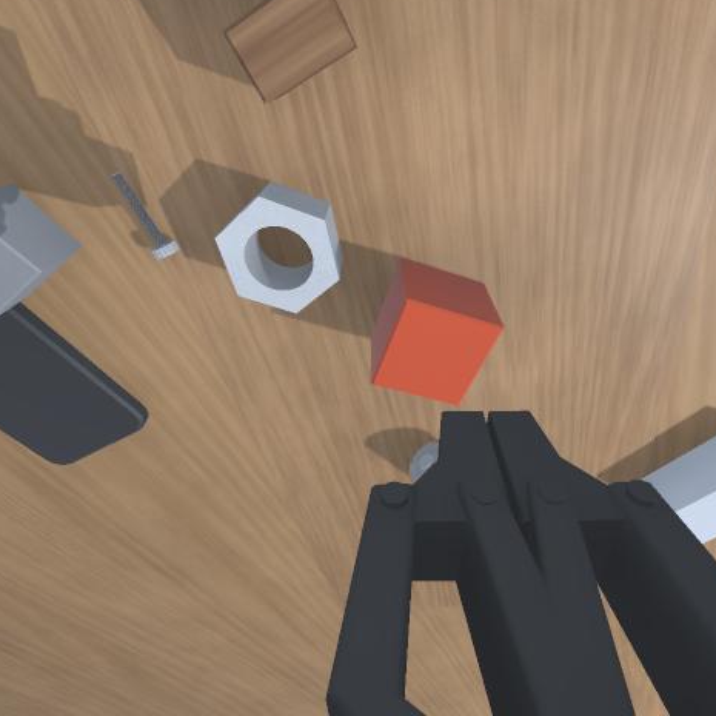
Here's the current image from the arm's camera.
How long is a straight line from the fingertips to the block at <433, 333> (cm)? Just the number.
5.9
Determine how far the end effector tips are from the spot at pixel <111, 595>. Measure in cm. Just the number.
36.4
How far forward of the tool tip is the block at <290, 36>, along the tool axis (cm)? Just the number.
6.4
Forward gap along the approach axis between gripper tips and the nut at <270, 274> (cm)? Just the number.
8.3
Measure the gap from the fingertips to the phone at <6, 367>. Measure in cm. Just the number.
21.3
how far ahead of the gripper tips is the bolt at <136, 205> along its axis
Measure in cm. Just the number.
8.6
How far into the scene is the spot at pixel <439, 254>, counting from the camera (cm)? Just the number.
17.1
